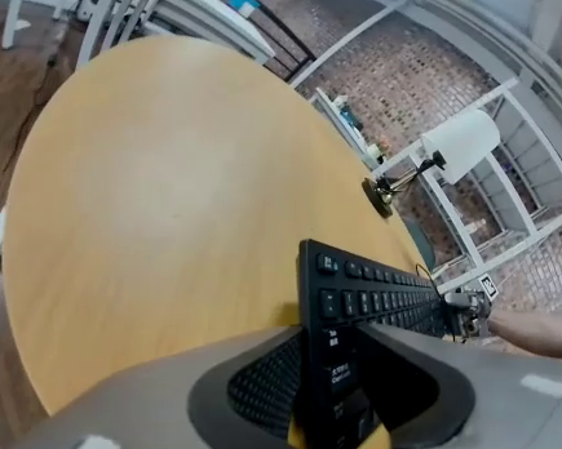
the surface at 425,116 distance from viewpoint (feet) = 5.0
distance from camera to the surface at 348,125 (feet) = 4.6
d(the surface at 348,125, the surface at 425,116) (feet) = 3.3
